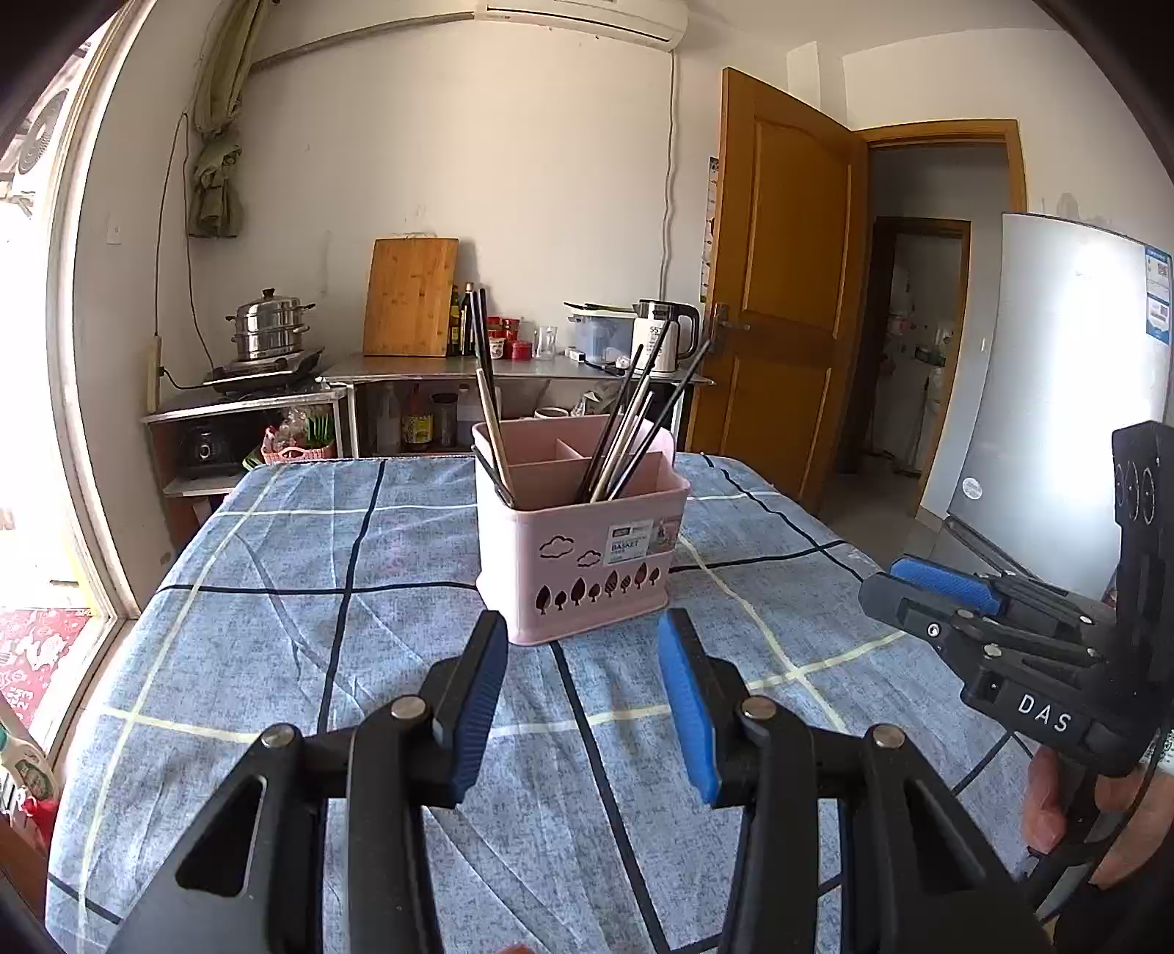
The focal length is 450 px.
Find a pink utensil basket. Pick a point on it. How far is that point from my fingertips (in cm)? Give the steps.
Where the fingertips would meet: at (579, 622), depth: about 13.1 cm
Pink utensil basket: at (564, 568), depth: about 31.0 cm
Ahead = object depth - fingertip depth = 31.0 - 13.1 = 17.9 cm
Right of the fingertips: about -1.0 cm
Down from the fingertips: about 0.9 cm
Total distance = sqrt(ahead^2 + right^2 + down^2) = sqrt(17.9^2 + (-1.0)^2 + 0.9^2) = 18.0 cm
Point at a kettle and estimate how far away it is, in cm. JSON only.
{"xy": [646, 323], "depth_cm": 128.8}
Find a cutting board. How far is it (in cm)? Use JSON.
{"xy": [409, 289], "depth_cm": 136.3}
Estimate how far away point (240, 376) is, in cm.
97.7
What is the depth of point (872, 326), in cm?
260.4
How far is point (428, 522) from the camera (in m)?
0.450
